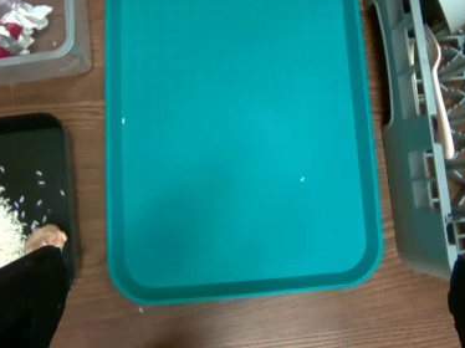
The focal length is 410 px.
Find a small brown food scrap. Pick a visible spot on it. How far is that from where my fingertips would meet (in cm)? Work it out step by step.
Where the fingertips would meet: pixel (255, 268), depth ~ 9.5 cm
Small brown food scrap: pixel (47, 235), depth ~ 41.9 cm
Ahead = object depth - fingertip depth = 41.9 - 9.5 = 32.4 cm
Right of the fingertips ~ -22.0 cm
Down from the fingertips ~ 8.1 cm
Total distance = sqrt(ahead**2 + right**2 + down**2) = sqrt(32.4**2 + (-22.0)**2 + 8.1**2) = 40.0 cm
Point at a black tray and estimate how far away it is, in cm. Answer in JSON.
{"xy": [19, 143], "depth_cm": 44.7}
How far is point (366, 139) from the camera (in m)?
0.47
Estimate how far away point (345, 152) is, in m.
0.48
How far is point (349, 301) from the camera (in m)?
0.46
